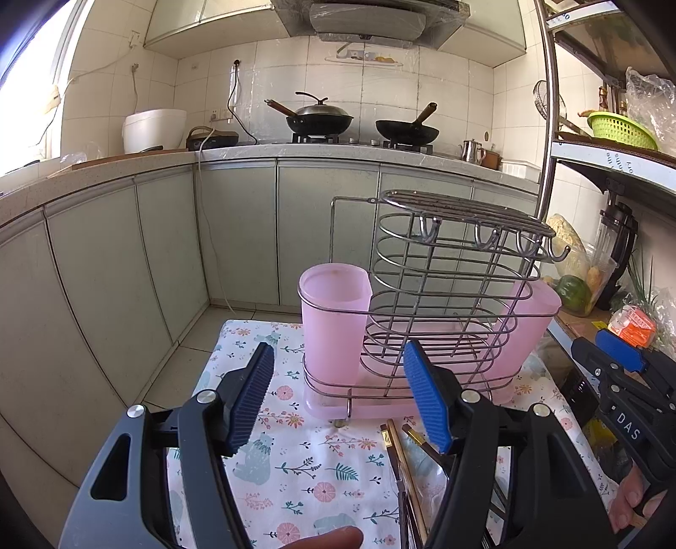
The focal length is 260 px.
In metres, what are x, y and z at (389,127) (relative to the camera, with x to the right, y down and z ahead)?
(0.233, -0.700, 1.043)

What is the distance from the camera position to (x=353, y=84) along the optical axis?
3.922 feet

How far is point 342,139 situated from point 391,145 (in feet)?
1.196

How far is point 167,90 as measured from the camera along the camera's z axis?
3.540 ft

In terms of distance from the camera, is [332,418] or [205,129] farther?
[205,129]

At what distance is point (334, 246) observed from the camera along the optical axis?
106.2cm

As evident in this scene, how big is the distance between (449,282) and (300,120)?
99.8 centimetres

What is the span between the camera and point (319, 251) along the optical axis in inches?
42.26

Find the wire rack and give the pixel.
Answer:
(444, 295)

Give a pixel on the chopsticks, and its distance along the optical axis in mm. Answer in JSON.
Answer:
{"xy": [402, 460], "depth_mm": 211}

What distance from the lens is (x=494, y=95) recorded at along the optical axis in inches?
44.33

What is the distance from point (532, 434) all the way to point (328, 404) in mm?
234

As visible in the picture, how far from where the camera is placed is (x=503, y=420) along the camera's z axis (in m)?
0.062

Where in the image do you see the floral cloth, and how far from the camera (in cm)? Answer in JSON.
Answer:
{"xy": [304, 464], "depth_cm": 21.3}

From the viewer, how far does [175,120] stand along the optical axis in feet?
2.781

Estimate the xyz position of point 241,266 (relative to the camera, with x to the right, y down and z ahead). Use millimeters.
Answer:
(-440, -57, 1118)

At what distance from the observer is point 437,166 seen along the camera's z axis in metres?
0.884

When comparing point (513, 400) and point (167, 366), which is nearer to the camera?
point (513, 400)

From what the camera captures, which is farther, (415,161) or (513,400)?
(415,161)

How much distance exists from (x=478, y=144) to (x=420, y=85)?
511mm

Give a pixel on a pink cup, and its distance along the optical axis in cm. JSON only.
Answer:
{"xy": [333, 320], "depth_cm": 21.0}
